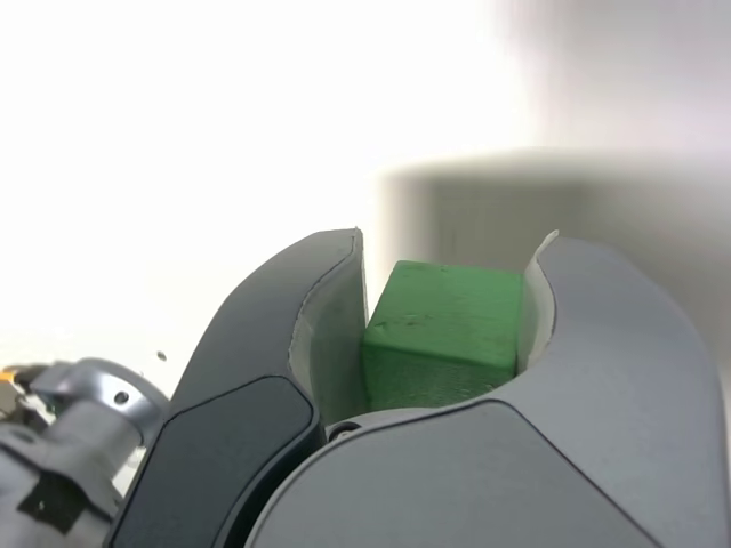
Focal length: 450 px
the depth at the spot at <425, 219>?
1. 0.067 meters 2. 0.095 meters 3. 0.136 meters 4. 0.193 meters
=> 4
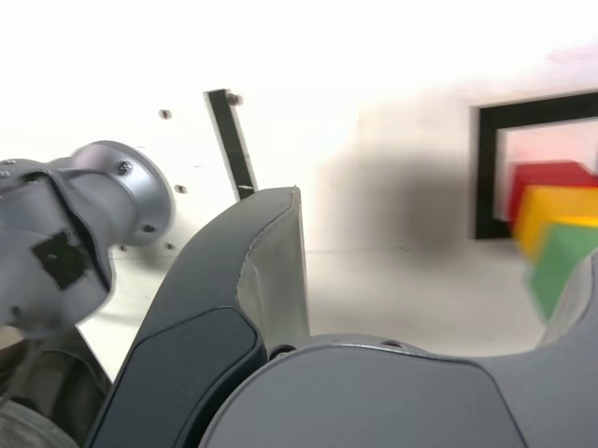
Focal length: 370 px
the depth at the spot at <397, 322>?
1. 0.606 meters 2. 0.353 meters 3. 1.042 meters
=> 2
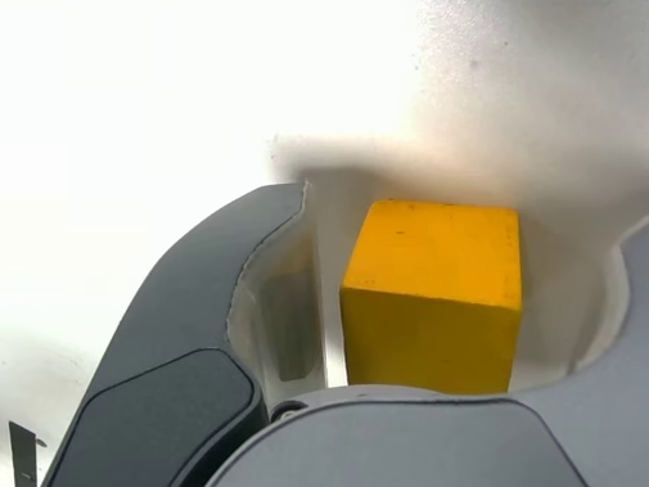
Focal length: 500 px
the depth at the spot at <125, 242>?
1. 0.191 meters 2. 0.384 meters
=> 1
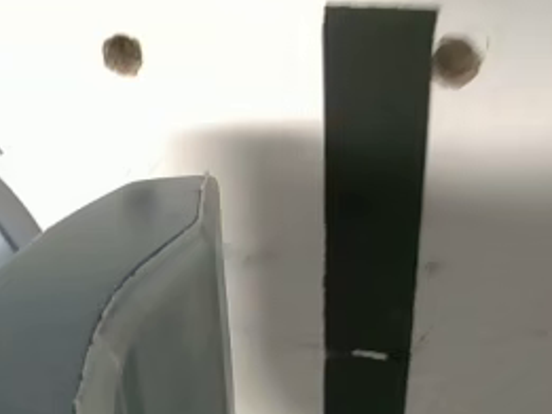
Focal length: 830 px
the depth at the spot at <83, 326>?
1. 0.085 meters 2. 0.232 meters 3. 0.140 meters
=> 1
